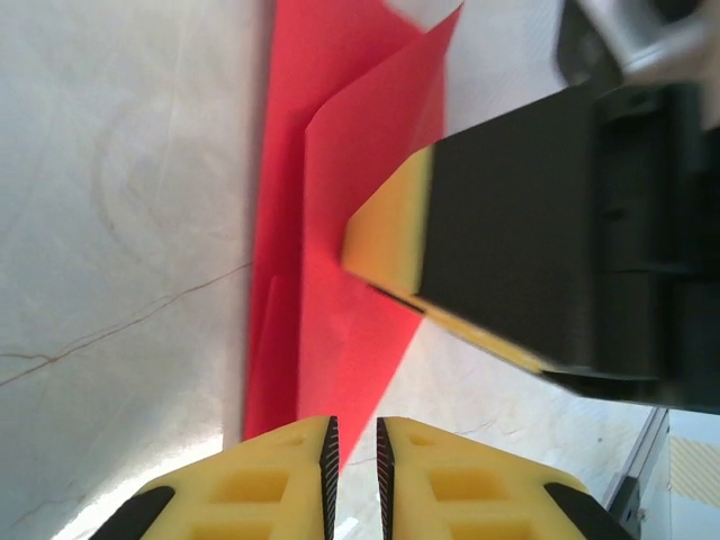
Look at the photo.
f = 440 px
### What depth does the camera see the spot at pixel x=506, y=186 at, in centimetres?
9.1 centimetres

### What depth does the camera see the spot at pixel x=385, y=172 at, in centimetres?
14.6 centimetres

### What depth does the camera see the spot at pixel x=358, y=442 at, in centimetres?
14.8 centimetres

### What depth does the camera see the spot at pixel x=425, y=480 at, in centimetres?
6.4 centimetres

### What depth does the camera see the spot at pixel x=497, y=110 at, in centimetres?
21.5 centimetres

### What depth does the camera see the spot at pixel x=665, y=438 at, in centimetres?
56.5 centimetres

